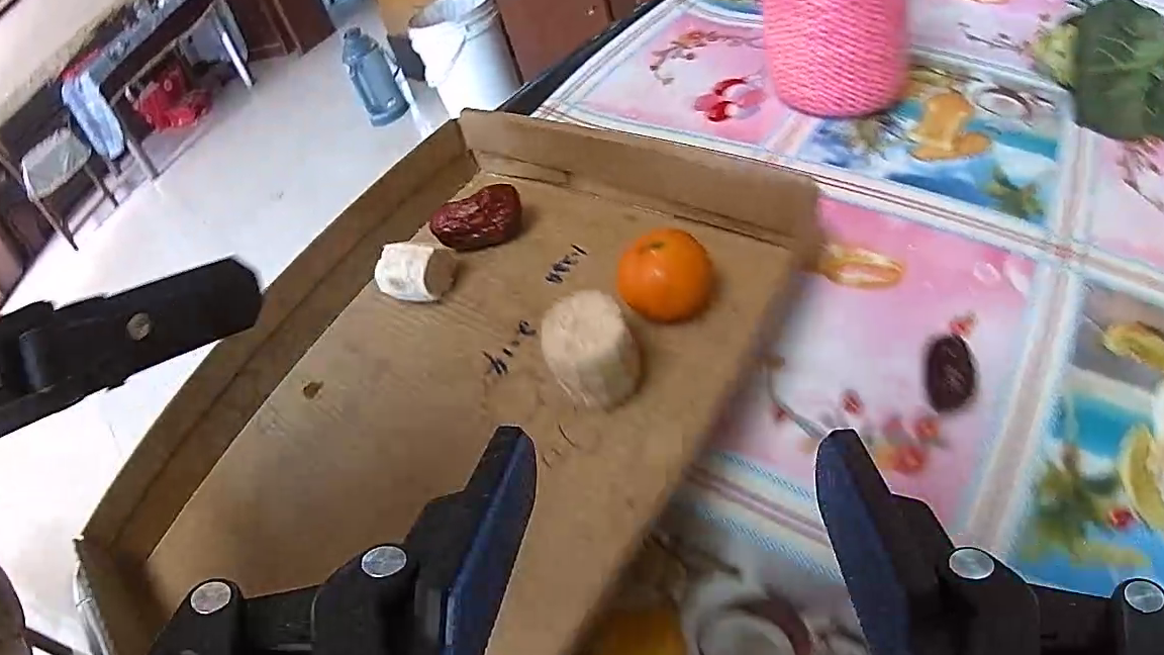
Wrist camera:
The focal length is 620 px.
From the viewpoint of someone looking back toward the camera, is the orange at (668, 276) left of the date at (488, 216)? yes
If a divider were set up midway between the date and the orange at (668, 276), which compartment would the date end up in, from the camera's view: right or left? left
